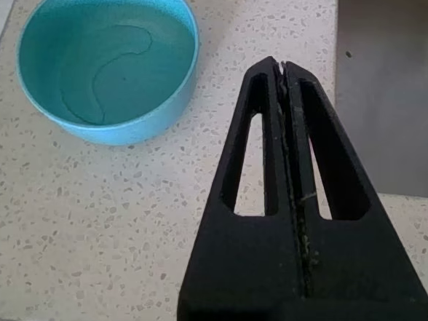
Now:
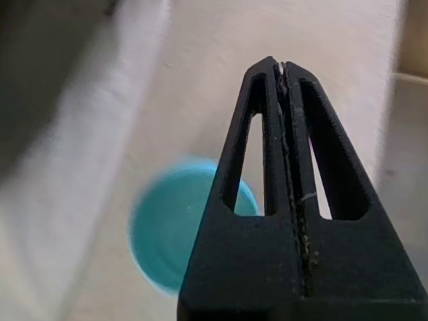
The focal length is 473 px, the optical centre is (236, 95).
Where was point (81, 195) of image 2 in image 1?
out of view
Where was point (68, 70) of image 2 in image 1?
out of view
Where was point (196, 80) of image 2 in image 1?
out of view
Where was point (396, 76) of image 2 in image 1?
out of view
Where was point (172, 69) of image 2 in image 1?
out of view
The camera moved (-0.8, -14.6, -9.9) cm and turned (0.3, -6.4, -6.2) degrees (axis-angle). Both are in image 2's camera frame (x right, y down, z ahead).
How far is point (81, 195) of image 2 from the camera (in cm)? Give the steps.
In image 1: out of view, so can't triangulate
Estimated depth ≈ 46.4 cm
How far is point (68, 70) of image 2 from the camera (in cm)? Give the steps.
In image 1: out of view, so can't triangulate
Estimated depth ≈ 44.9 cm
